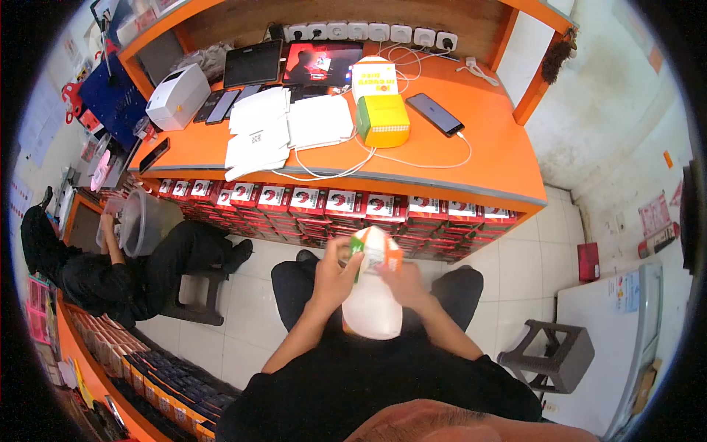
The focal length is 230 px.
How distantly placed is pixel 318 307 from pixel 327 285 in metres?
0.044

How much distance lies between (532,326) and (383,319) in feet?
3.978

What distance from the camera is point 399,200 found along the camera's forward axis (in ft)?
2.186

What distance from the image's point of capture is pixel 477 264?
3.854 feet

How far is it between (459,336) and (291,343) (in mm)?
323

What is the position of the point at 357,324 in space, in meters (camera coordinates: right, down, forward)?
(0.001, 0.196, 0.386)

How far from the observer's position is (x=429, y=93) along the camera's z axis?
27.91 inches

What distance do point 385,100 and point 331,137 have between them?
15.0 cm

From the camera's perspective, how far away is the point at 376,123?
1.447 feet

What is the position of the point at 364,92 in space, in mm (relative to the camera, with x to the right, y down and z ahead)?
(19, -305, 487)

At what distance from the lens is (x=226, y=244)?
1.095 m

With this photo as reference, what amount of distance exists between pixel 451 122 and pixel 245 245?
1233 mm

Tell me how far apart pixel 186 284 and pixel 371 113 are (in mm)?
1286

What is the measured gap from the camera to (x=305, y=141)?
1.640 ft

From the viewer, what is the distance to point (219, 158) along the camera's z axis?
0.494m

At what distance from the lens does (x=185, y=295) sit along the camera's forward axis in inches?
37.96

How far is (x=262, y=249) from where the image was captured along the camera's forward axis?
1.268 meters

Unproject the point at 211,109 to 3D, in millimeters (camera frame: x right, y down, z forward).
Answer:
(-500, -377, 589)
